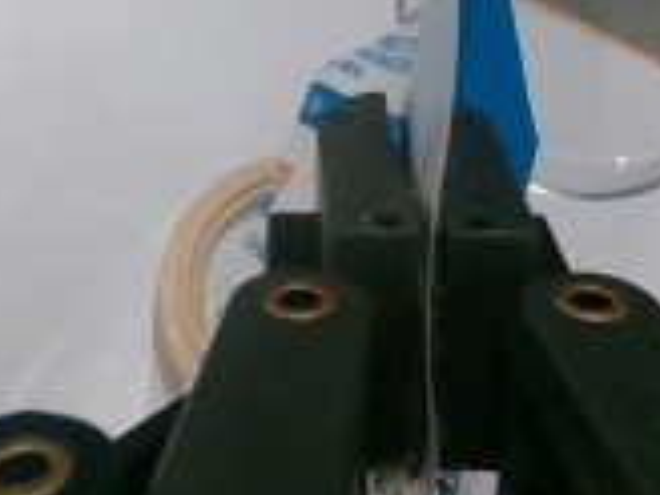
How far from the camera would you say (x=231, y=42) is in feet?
1.162

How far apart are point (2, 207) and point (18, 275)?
0.027m

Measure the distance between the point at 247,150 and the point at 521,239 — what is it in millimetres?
249

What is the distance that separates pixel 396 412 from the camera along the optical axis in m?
0.091

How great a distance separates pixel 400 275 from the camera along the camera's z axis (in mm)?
87

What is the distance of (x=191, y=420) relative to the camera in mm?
64

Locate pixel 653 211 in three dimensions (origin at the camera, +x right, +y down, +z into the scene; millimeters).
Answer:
(133, -15, 358)

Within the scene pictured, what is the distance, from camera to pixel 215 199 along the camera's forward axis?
20.4 centimetres

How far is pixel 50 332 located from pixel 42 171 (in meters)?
0.062

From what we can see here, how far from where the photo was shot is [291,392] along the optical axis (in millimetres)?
67

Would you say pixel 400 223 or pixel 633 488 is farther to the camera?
pixel 400 223

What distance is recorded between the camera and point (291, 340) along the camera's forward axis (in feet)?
0.242

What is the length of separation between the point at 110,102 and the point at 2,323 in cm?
9.6

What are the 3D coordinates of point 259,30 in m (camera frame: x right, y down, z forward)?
(-0.029, -0.091, 0.360)

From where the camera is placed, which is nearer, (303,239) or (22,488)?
(22,488)

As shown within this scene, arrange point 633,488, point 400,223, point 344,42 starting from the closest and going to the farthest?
point 633,488
point 400,223
point 344,42

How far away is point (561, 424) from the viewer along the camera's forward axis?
0.226 ft

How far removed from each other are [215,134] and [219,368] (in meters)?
0.266

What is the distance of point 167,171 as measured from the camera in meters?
0.316

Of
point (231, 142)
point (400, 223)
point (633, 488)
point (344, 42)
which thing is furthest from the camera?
point (344, 42)

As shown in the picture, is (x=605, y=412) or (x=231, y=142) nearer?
(x=605, y=412)

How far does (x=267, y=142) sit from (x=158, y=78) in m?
0.050

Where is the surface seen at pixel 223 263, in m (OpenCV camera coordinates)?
(-0.025, 0.003, 0.202)
